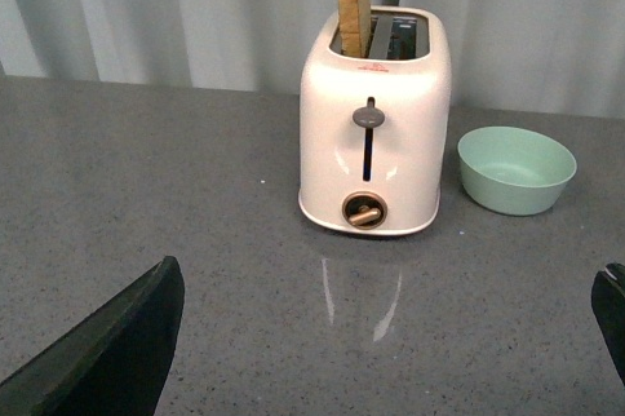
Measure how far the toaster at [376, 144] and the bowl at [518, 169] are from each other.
roughly 24.5 cm
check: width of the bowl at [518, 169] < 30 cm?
yes
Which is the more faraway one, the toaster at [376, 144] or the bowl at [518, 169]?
The bowl is further.
